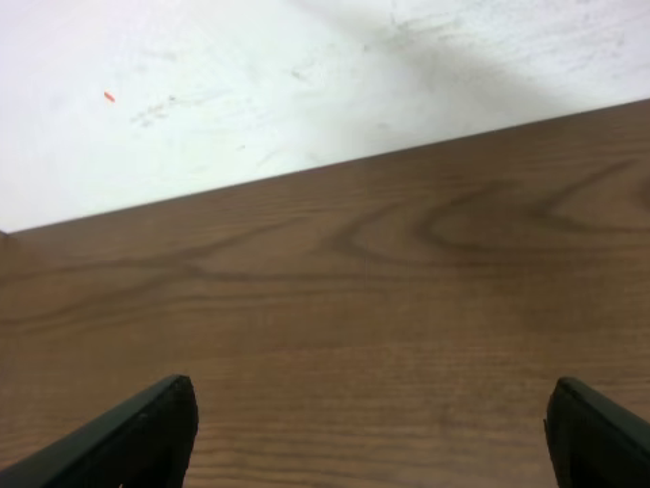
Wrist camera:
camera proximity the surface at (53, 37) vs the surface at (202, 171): The surface at (53, 37).
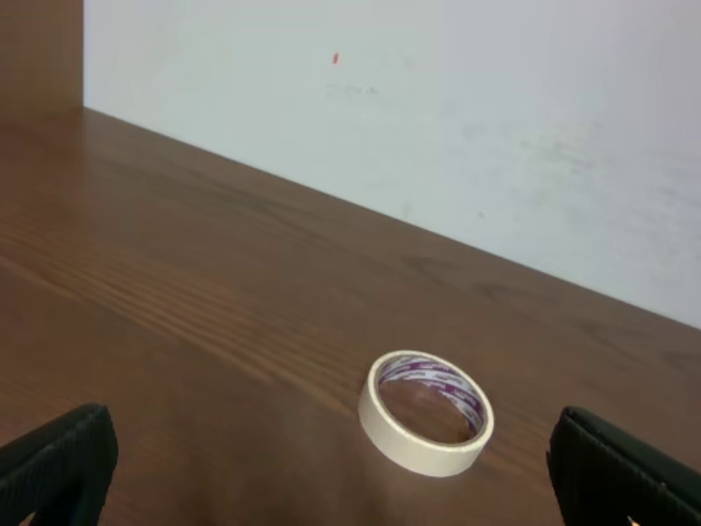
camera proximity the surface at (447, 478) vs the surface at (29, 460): The surface at (29, 460).
